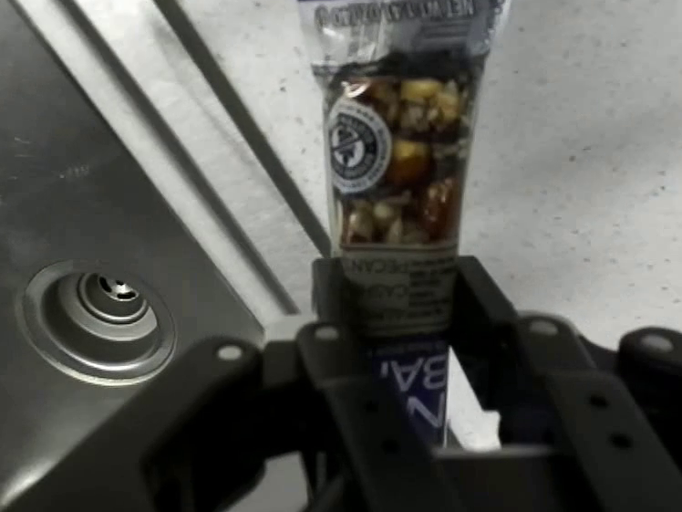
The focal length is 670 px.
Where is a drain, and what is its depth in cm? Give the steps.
Location: (98, 321)
Endpoints: (19, 305), (172, 345)
Size in pixels = √((172 − 19)² + (345 − 305)²) = 158 px
Real size ≈ 11.5 cm
Depth = focal length × real size / size in pixels = 670 × 11.5 / 158 = 48.8 cm
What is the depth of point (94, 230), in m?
0.44
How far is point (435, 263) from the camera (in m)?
0.15
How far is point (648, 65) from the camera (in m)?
0.22
